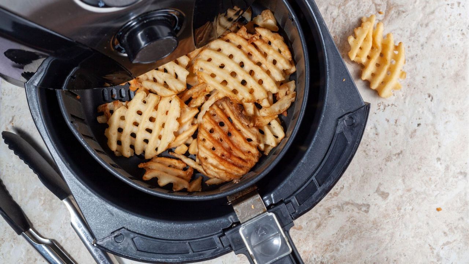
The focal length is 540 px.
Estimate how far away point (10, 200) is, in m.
0.556
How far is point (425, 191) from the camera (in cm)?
55.6
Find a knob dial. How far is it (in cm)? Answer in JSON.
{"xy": [148, 38], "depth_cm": 35.2}
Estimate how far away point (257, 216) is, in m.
0.429
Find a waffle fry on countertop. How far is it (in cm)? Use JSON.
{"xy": [377, 57], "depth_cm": 52.4}
